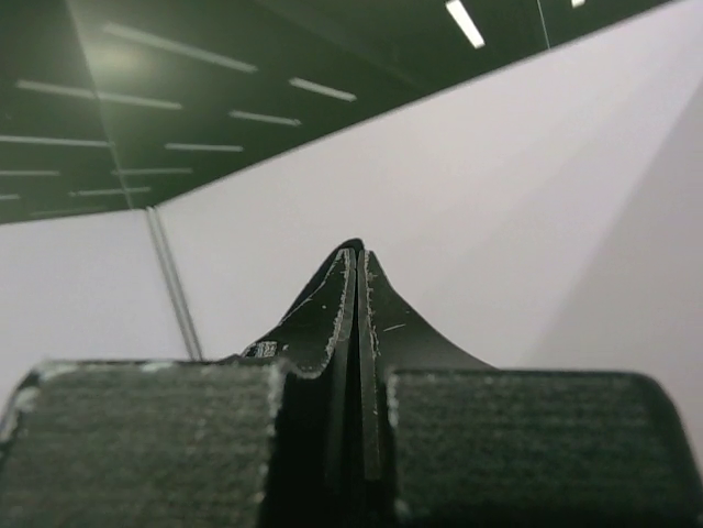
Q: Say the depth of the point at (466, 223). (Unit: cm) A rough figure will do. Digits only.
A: 72
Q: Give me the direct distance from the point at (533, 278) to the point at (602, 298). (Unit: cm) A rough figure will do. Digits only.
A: 10
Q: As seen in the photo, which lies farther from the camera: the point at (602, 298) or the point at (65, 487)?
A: point at (602, 298)
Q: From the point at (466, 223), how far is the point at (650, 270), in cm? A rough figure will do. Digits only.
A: 28
